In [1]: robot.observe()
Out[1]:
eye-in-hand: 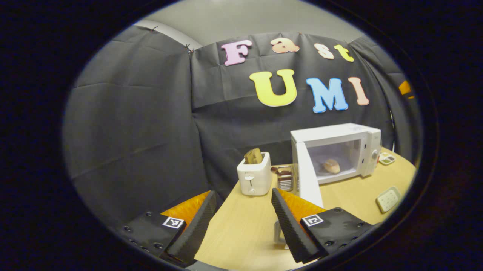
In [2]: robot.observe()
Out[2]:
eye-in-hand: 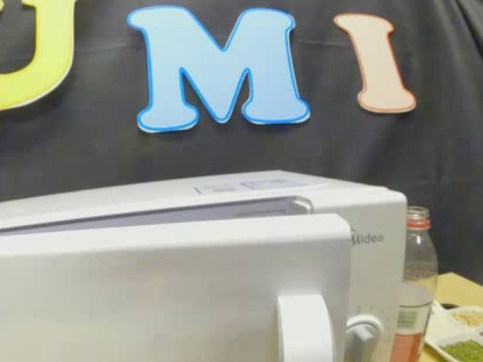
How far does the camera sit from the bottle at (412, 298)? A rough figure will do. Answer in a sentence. The depth is 34 cm.
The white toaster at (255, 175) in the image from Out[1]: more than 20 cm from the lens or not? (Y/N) Y
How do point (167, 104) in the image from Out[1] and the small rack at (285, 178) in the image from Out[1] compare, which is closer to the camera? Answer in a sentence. The small rack at (285, 178) in the image from Out[1] sits closer.
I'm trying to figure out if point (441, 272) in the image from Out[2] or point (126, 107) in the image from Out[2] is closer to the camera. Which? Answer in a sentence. That's point (126, 107) in the image from Out[2].
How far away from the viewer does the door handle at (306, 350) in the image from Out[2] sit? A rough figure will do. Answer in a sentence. The door handle at (306, 350) in the image from Out[2] sits about 13 cm away.
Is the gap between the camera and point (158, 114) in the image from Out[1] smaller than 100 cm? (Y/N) Y
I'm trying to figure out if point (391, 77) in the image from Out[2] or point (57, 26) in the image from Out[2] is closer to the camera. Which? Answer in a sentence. That would be point (57, 26) in the image from Out[2].
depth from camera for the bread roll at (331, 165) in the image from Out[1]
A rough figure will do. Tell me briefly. Depth: 50 cm.
